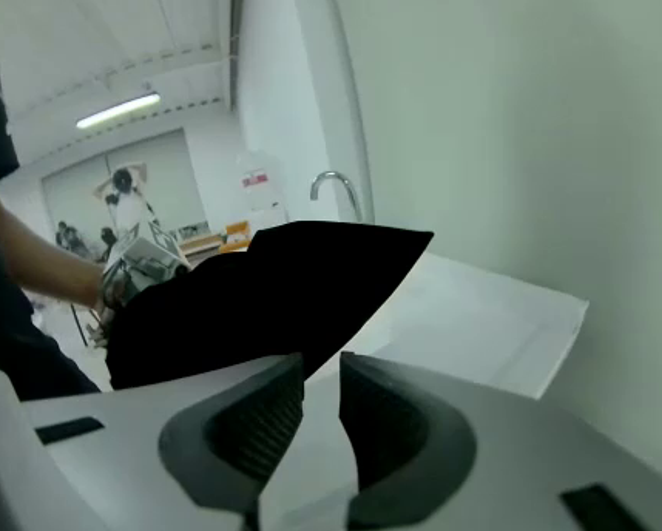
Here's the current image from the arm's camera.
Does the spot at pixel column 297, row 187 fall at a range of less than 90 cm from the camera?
No
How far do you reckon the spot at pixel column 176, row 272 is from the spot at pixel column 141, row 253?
49 mm
